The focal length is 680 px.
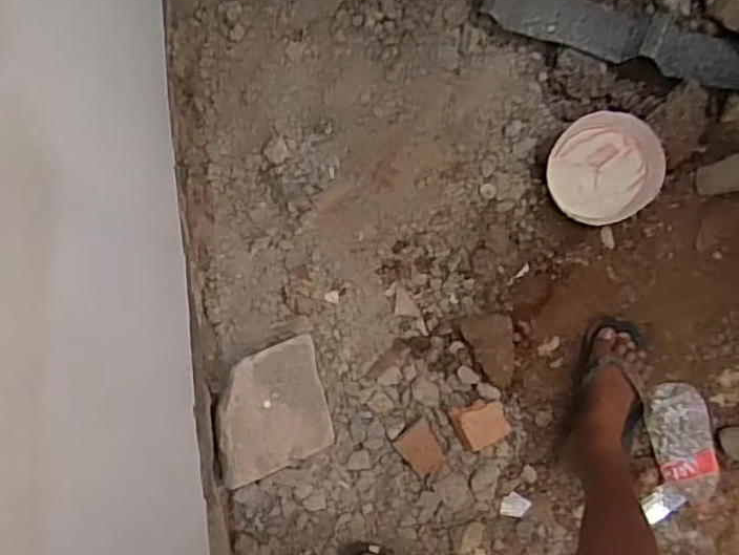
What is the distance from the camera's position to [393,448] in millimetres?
1155

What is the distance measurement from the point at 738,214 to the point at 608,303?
0.250 meters

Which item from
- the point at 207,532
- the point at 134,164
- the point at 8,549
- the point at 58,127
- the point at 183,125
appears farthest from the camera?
the point at 183,125

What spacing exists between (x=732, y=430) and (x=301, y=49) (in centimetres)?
95.9

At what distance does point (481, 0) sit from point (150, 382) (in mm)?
892

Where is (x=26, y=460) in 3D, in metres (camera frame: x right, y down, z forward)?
(-0.254, 0.135, 0.468)

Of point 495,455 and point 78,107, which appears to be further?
point 495,455

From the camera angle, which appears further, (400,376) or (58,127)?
(400,376)

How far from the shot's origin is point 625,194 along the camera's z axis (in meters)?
1.200

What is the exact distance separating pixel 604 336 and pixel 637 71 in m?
0.446

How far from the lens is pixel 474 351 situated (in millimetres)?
1184

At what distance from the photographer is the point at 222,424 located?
1078 mm

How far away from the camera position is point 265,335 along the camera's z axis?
1198mm

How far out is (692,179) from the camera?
1.221 meters

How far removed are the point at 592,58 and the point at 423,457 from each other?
72.9 centimetres

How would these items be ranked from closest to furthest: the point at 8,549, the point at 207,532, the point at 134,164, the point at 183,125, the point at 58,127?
the point at 8,549
the point at 58,127
the point at 134,164
the point at 207,532
the point at 183,125

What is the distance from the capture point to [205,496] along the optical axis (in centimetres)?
95.0

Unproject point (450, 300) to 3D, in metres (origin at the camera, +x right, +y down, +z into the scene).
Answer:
(0.138, 0.046, 1.216)

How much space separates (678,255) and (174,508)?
2.932ft

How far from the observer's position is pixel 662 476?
1.157m

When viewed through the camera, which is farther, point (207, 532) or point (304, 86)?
point (304, 86)

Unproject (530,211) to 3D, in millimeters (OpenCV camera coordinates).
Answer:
(272, -107, 1231)

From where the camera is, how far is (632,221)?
3.938ft
